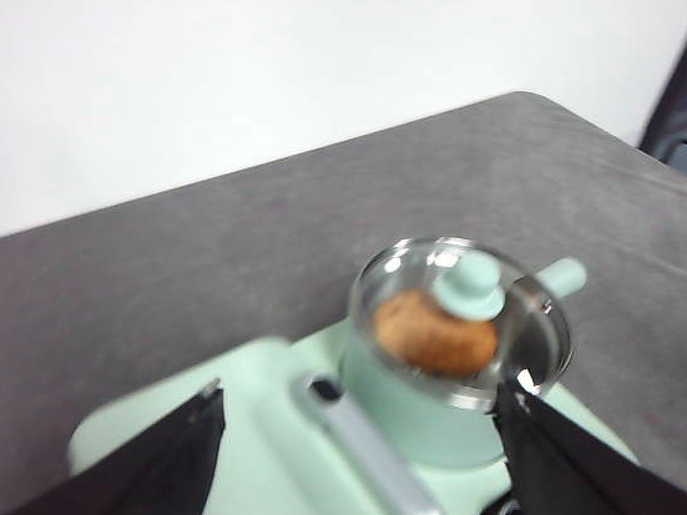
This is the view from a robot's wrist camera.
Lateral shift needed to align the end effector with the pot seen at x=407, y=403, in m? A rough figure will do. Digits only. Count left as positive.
-0.03
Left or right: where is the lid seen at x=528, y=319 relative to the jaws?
right
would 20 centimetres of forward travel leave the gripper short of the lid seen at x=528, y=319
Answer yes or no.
Yes
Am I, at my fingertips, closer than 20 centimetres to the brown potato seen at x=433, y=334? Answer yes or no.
No
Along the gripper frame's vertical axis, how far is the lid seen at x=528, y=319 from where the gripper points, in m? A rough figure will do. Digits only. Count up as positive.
-0.13
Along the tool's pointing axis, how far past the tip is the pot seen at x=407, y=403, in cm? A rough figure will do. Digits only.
22
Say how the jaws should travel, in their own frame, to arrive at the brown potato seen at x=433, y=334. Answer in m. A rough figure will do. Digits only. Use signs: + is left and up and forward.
[-0.05, -0.12, 0.25]
